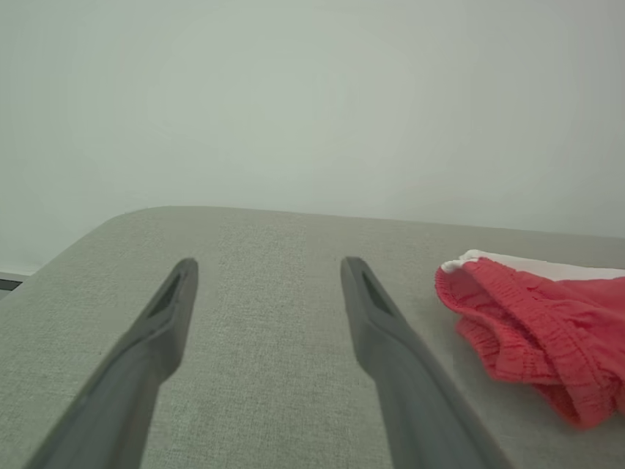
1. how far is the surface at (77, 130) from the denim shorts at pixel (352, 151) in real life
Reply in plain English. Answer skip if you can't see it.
skip
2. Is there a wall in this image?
Yes.
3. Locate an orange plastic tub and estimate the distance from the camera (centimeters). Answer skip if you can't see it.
skip
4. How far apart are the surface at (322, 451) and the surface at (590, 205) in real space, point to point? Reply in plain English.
Around 65.5 cm, point to point.
